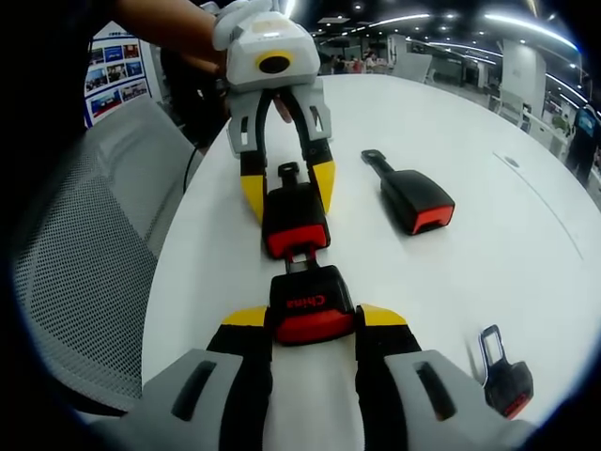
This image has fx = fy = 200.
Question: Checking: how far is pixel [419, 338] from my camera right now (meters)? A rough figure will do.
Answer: 0.10 m.

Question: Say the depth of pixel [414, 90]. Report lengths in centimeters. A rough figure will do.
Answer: 71 cm.

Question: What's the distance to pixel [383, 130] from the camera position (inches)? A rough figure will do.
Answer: 13 in.

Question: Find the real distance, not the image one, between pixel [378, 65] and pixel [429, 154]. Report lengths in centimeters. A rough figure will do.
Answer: 488 cm.

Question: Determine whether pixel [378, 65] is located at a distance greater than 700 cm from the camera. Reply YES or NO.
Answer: NO.

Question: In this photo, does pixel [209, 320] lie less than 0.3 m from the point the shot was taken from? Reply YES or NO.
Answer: YES.

